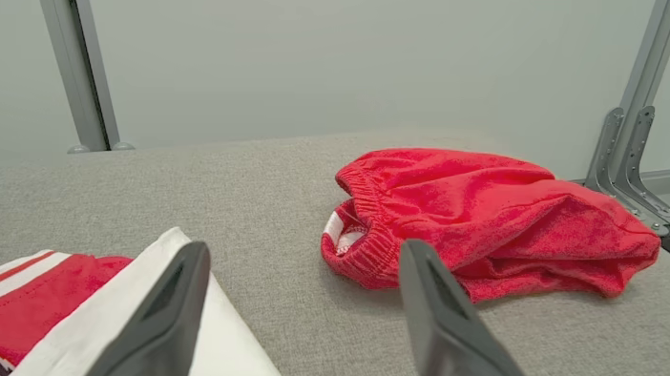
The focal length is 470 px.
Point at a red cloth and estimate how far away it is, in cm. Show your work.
Position in the image: (527, 235)
Edge pixels: (336, 209), (658, 250)
Size in the image = √((658 - 336)² + (250 - 209)²) = 325 px
Real size ≈ 18.3 cm
Distance = focal length · real size / size in the image = 470 · 18.3 / 325 = 26.5 cm
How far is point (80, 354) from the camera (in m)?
0.195
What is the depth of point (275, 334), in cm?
23.8
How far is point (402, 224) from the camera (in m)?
0.256
